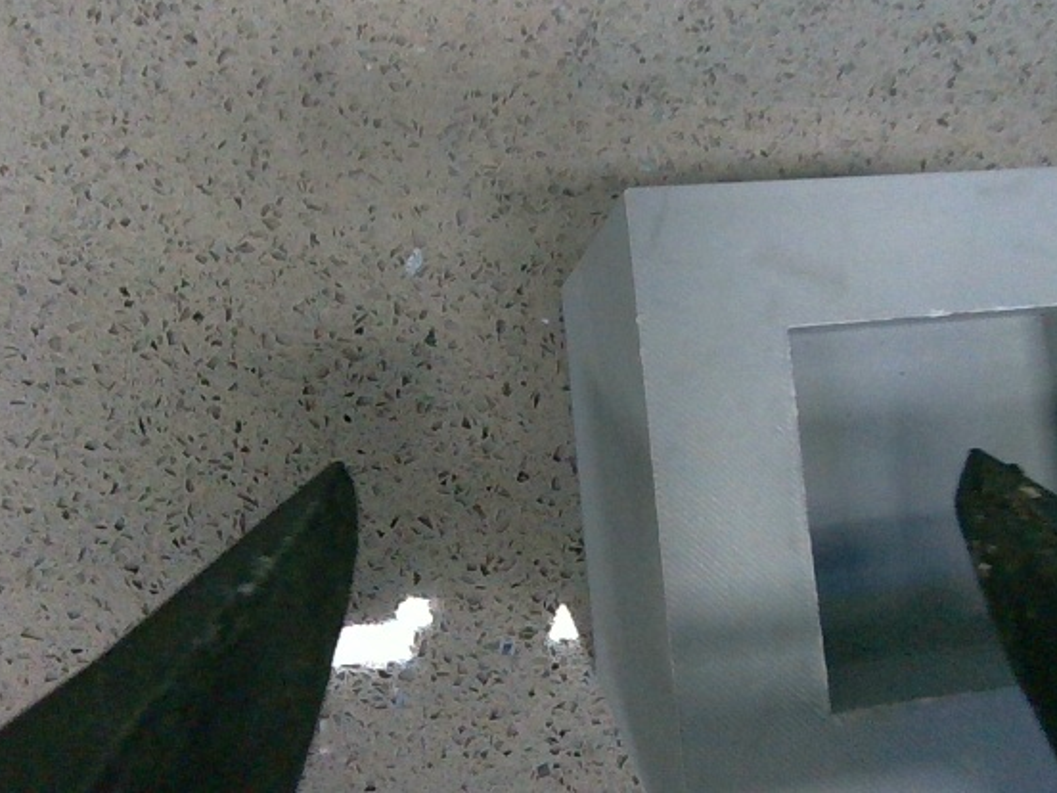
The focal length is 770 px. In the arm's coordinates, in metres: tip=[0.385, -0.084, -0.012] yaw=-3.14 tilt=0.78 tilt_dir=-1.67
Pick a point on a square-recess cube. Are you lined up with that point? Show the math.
Square-recess cube: at (801, 659)
Going straight down, the gripper lands at: (650, 483)
Offset right in the picture: about 0.019 m
Offset up in the picture: about -0.022 m
Picture right, in the arm's axes = (cos(yaw), sin(yaw)) = (cos(-3.14), sin(-3.14)) = (-1.000, -0.002)
Picture up, in the arm's axes = (-sin(yaw), cos(yaw)) = (0.002, -1.000)
Move = offset right * picture right + offset up * picture up = 0.019 * (-1.000, -0.002) + (-0.022) * (0.002, -1.000) = (-0.019, 0.022) m
Target = tip + move = (0.385, -0.084) + (-0.019, 0.022) = (0.366, -0.062) m
Length of the move = sqrt((-0.019)^2 + 0.022^2) = 0.029 m
Lined up (within 0.02 m)? 0.029 >= 0.02, so no
